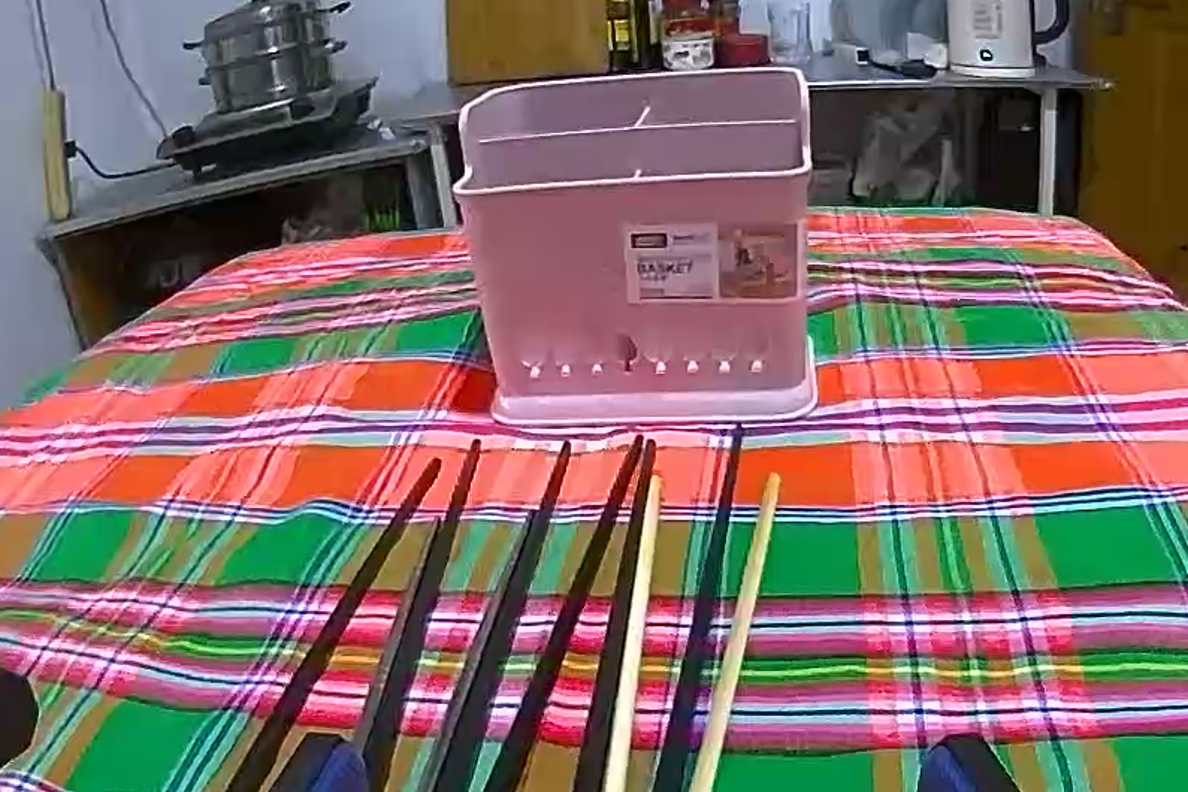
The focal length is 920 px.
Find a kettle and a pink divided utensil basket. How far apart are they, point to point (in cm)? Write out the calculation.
Kettle: at (994, 39), depth ≈ 126.2 cm
Pink divided utensil basket: at (637, 214), depth ≈ 35.8 cm
Difference in the image plane ≈ 86.6 cm
Depth difference = 126.2 − 35.8 = 90.4 cm
Straight-line distance = √(difference in the image plane² + depth difference²) = √(86.6² + 90.4²) = 125.2 cm
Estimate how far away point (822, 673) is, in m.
0.264
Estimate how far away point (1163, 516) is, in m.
0.297
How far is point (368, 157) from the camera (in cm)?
132.4
